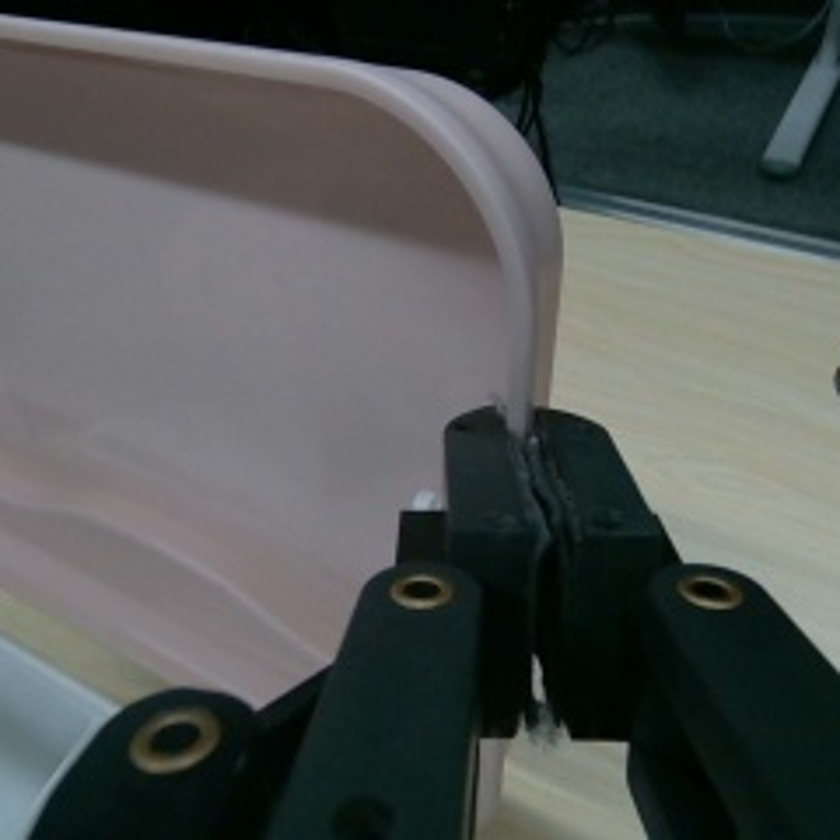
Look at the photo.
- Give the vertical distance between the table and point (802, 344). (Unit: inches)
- Approx. 0.0 inches.
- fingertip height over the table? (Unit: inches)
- Approx. 8.9 inches.
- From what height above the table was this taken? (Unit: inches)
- Approx. 12.7 inches.
